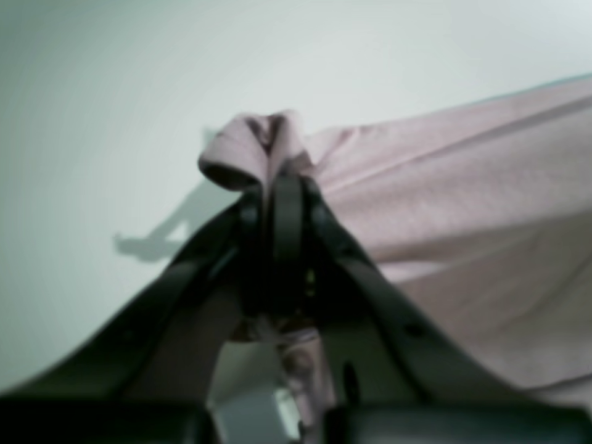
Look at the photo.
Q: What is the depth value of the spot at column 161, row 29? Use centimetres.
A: Roughly 26.0 centimetres
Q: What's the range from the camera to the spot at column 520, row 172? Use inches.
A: Roughly 8.1 inches
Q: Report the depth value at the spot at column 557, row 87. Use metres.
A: Roughly 0.212 metres
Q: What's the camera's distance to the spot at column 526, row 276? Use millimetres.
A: Roughly 204 millimetres
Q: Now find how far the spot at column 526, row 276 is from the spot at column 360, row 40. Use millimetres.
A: Roughly 183 millimetres
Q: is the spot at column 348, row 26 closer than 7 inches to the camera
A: No
